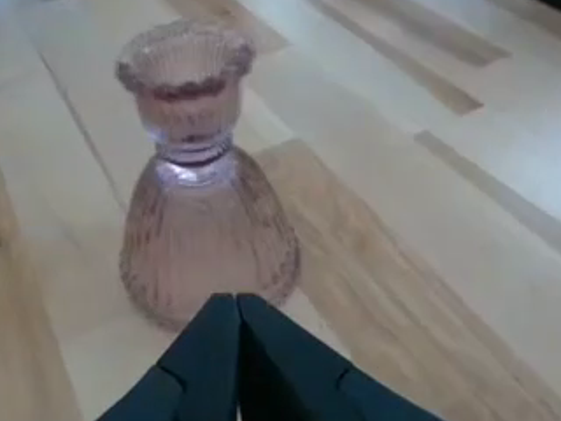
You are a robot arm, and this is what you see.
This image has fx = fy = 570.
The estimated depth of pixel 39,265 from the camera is 23 cm.
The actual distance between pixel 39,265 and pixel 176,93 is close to 11 cm.
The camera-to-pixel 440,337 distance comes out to 21 cm.
